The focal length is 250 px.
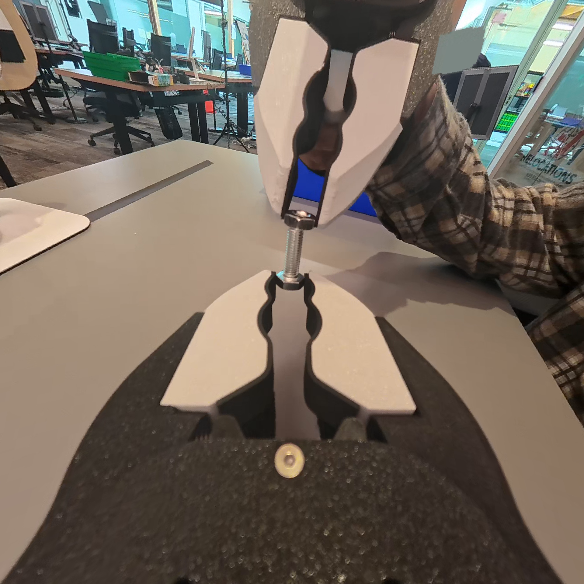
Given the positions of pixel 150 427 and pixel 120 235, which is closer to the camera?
pixel 150 427

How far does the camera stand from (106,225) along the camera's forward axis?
0.34 metres

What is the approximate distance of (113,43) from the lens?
318.8cm

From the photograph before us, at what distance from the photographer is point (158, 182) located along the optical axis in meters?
0.48

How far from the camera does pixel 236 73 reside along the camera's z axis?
344.0 centimetres

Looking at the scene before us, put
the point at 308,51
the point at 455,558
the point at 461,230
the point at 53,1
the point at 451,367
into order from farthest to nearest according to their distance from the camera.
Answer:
the point at 53,1 → the point at 461,230 → the point at 451,367 → the point at 308,51 → the point at 455,558

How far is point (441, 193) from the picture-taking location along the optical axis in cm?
24.6

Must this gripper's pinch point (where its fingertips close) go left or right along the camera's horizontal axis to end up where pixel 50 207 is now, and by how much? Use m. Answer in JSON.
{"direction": "left", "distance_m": 0.345}

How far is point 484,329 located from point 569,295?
103mm

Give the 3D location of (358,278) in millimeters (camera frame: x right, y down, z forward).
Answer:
(88, -18, 325)

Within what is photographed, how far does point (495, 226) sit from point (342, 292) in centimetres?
27.5

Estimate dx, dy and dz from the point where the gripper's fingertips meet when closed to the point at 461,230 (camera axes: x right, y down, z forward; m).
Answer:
(0.190, -0.060, 0.131)

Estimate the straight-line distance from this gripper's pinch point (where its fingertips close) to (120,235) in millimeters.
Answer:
304

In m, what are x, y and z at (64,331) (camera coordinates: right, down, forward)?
(-0.198, 0.035, 0.214)

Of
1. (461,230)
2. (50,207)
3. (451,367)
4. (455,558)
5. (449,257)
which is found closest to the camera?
(455,558)

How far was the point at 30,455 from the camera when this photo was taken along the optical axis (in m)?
0.15

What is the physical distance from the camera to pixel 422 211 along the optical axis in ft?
0.84

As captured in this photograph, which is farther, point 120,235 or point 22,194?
point 22,194

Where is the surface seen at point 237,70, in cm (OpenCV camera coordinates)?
(-102.2, -414.4, 458.9)

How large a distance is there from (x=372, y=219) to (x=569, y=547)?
437 millimetres

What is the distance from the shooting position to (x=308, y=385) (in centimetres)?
7.5

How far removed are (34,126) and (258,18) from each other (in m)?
4.48

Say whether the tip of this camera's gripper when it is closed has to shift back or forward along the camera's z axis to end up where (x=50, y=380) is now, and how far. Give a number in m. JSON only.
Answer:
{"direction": "forward", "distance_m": 0.039}

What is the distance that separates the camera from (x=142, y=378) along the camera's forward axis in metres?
0.07

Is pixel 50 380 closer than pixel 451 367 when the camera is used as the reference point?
Yes

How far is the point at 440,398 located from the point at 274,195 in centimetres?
9.8

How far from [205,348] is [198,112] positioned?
3656 millimetres
